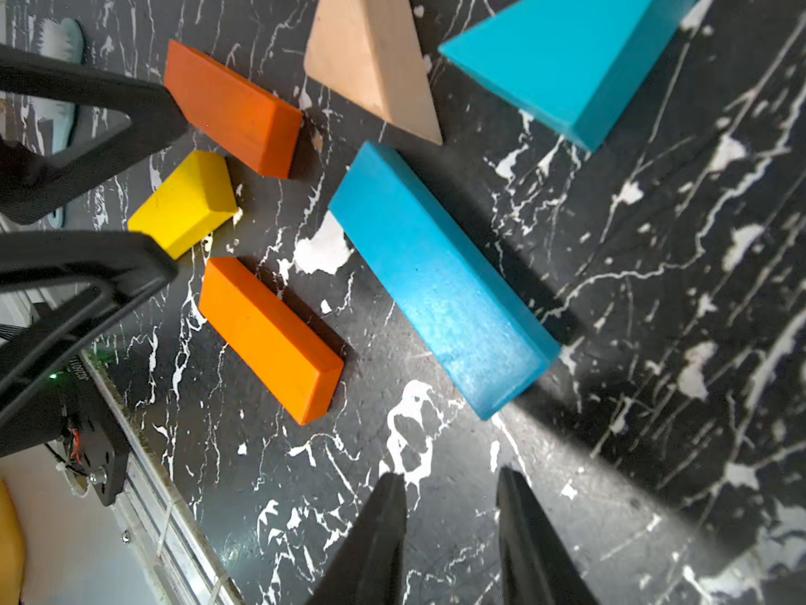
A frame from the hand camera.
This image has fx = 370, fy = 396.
Which would the camera see as farther away: the orange block at (287, 354) or the wood triangle at (364, 58)? The orange block.
will need to grip the orange block at (287, 354), how wide is it
In inches, please. 1.2 inches.
What depth would a depth sensor at the camera report for the teal triangle at (568, 51) (inches)? 3.0 inches.
